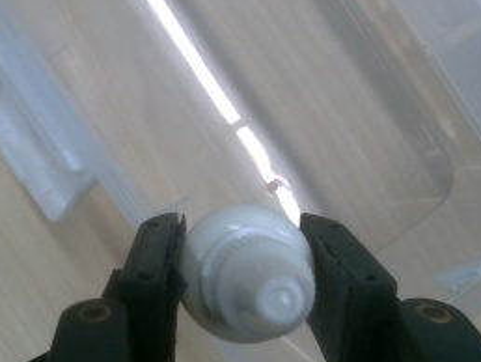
Estimate the white bottle's real width, not how big it looks in the image. Give it in mm. 27 millimetres
